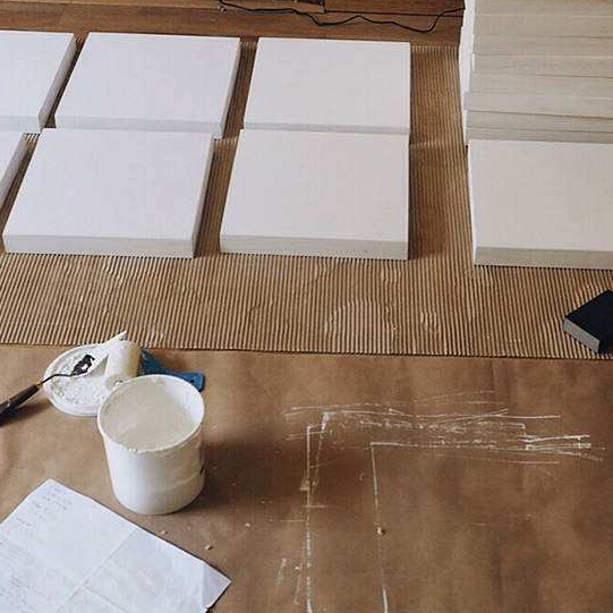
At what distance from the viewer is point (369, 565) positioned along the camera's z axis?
123cm

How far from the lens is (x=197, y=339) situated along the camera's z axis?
1617 millimetres

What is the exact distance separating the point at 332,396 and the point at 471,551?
0.97 feet

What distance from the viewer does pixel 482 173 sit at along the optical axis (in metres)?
1.89

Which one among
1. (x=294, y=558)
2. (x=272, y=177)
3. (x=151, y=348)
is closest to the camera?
(x=294, y=558)

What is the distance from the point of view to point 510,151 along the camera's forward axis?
1937 mm

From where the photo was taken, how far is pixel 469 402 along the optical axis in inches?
56.7

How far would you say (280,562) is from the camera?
48.5 inches

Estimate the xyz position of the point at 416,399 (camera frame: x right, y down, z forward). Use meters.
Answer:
(0.14, 0.12, 1.44)

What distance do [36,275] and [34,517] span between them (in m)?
0.56

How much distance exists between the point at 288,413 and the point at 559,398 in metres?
0.36

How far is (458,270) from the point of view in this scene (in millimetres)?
1758

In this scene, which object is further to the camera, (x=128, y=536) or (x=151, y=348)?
(x=151, y=348)

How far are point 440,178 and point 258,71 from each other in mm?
465

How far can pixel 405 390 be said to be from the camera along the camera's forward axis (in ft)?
4.79

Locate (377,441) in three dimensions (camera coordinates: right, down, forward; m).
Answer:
(0.09, 0.17, 1.38)

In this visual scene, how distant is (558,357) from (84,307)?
708 mm

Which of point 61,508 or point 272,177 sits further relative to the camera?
point 272,177

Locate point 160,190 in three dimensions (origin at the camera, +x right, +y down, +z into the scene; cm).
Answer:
(-25, -19, 185)

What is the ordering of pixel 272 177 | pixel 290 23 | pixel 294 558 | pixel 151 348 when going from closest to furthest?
pixel 294 558 → pixel 151 348 → pixel 272 177 → pixel 290 23

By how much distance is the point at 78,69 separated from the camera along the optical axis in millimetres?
2146

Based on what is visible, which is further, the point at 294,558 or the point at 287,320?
the point at 287,320

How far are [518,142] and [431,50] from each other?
0.46 meters
